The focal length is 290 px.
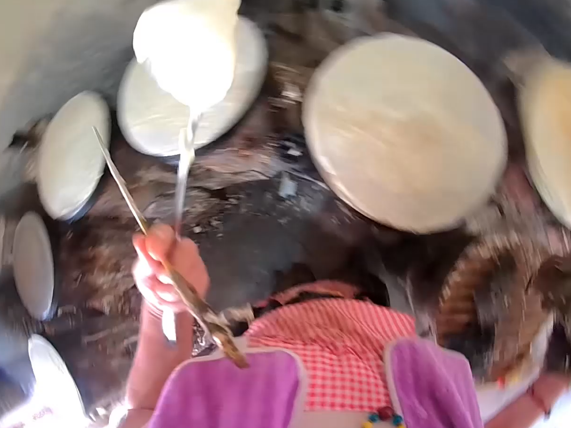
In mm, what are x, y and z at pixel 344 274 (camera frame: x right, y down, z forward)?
(262, 263, 1238)

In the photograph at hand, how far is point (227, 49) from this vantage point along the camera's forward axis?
0.171 metres

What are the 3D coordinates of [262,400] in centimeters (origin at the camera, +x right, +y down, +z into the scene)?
(-1.5, 13.2, 17.4)

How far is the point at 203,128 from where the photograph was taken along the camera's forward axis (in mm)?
546

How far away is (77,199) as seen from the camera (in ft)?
2.176

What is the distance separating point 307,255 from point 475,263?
856 mm

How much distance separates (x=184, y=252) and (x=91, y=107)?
26.52 inches

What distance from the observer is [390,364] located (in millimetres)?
251

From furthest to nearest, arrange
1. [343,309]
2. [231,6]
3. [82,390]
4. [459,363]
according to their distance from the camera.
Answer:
[82,390], [343,309], [459,363], [231,6]

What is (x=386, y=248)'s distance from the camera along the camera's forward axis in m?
1.116

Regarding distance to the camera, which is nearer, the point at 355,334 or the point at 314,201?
the point at 355,334

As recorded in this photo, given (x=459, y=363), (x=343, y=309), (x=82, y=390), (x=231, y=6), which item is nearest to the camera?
(x=231, y=6)

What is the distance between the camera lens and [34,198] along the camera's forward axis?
95.7 cm

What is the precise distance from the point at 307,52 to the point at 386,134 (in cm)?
100.3

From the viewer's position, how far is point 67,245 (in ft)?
2.572

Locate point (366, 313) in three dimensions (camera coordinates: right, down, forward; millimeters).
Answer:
(110, 131, 361)

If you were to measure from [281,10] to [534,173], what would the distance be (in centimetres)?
125.8

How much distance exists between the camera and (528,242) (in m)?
0.496

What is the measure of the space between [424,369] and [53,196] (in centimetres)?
98.4

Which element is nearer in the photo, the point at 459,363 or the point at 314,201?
the point at 459,363

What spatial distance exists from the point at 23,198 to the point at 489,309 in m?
1.758

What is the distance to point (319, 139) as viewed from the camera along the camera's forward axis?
0.510m
